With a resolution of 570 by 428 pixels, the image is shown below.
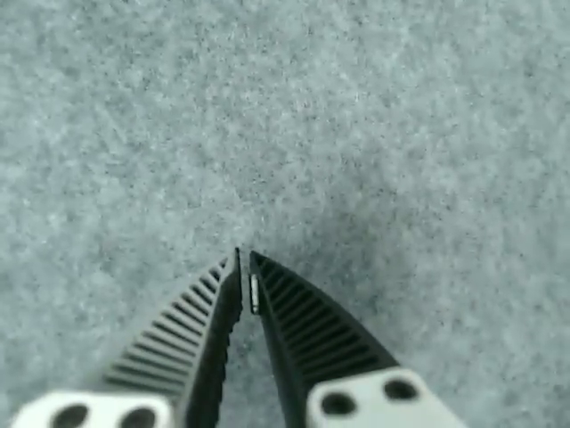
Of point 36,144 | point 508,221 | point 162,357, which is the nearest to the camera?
point 162,357

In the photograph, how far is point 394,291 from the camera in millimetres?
159

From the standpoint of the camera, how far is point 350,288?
6.11 inches

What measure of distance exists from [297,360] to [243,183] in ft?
0.247

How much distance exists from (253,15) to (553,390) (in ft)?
0.649

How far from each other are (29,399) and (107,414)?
83 millimetres

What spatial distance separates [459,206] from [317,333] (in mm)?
102

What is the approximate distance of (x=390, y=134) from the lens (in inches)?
6.26

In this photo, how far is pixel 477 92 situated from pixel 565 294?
97 millimetres

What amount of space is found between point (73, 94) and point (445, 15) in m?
0.146

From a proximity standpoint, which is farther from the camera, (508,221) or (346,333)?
(508,221)

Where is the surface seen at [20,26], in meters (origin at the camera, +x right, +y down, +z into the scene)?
(-0.084, -0.062, 0.129)

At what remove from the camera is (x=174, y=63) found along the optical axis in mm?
140

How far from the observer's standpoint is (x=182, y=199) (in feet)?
0.461

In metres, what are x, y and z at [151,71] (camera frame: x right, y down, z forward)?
(-0.045, -0.051, 0.138)

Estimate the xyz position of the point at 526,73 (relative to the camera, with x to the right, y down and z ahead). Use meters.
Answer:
(0.106, -0.063, 0.175)

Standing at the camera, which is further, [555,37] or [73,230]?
[555,37]

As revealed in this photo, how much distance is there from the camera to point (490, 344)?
168 mm

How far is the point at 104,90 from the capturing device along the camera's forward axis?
135mm

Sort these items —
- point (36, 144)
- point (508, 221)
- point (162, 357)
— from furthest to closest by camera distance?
point (508, 221) > point (36, 144) > point (162, 357)

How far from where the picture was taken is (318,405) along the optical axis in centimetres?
7.2

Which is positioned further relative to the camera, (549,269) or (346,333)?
(549,269)

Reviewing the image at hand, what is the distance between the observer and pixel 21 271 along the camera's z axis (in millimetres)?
129
